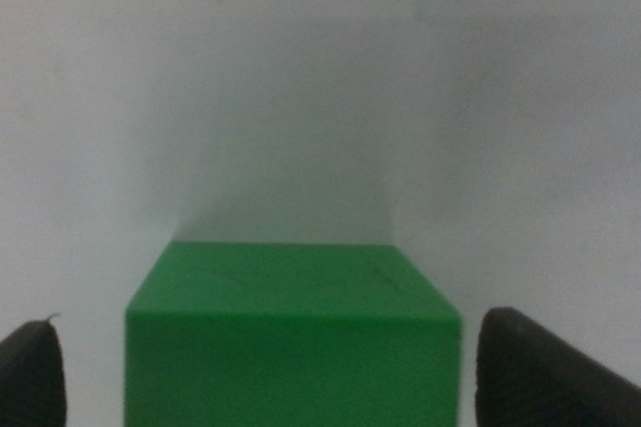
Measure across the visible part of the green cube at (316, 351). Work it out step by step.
True span: about 5.9 cm
Edge pixels: (126, 351), (460, 351)
Apparent span = 460 - 126 = 334 px
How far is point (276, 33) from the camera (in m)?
0.16
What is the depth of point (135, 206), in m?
0.16
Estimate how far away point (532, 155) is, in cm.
16.0
